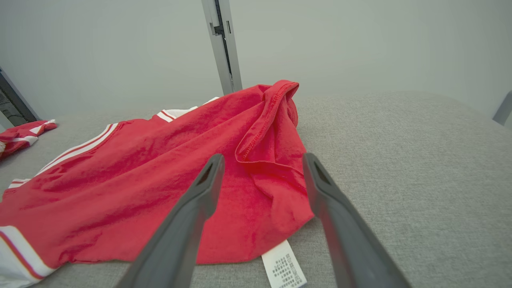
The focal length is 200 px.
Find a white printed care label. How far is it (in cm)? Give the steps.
Pixel: (285, 265)
Endpoints: (267, 276), (297, 261)
Span in pixels = √((297 − 267)² + (276 − 261)²) = 34 px
True span ≈ 2.5 cm
Depth = focal length × true span ÷ span in pixels = 200 × 2.5 ÷ 34 = 14.7 cm
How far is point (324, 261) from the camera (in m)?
0.154
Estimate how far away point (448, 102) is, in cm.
33.6
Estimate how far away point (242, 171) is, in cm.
21.6
